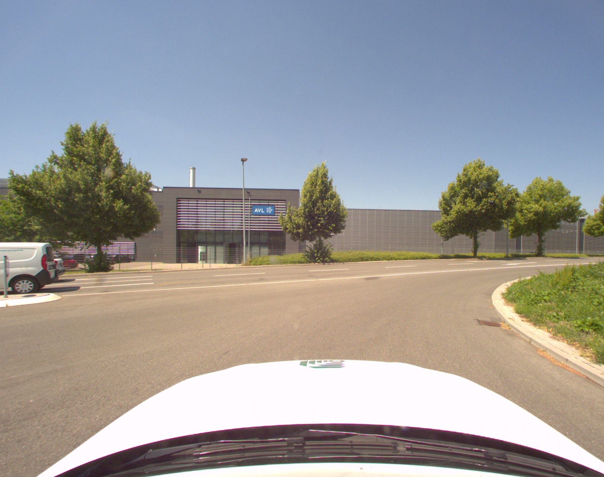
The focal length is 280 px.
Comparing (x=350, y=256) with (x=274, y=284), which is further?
(x=350, y=256)

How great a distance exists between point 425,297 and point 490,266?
14.1 m

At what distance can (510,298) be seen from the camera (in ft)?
25.3

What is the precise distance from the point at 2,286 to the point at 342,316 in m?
11.8

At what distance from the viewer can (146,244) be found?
4753cm

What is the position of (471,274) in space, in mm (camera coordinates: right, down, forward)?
(9899, 2061, 15515)

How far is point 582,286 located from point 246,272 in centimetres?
1577

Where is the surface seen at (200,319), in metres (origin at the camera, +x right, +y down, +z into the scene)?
(-2.30, 1.85, 6.45)

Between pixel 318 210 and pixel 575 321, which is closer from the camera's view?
pixel 575 321

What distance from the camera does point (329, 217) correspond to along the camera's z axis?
23.5m

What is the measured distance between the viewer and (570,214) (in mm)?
29373

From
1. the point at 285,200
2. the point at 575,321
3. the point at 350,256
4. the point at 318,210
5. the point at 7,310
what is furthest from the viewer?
the point at 285,200

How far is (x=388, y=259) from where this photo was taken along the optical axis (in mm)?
29705

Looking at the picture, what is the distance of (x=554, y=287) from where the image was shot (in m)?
8.07

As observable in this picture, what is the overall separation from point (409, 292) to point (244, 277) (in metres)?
8.86

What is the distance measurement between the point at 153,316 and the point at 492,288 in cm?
1223

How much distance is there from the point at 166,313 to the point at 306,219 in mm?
16987

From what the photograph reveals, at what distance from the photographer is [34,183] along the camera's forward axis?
1723 cm

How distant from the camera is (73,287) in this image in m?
12.2

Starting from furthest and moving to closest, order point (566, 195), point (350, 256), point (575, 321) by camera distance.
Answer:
1. point (566, 195)
2. point (350, 256)
3. point (575, 321)

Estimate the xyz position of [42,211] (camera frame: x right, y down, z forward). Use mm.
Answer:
(-15378, -1542, 17732)

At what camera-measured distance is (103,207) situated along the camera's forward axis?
58.6ft

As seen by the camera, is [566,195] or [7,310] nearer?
[7,310]
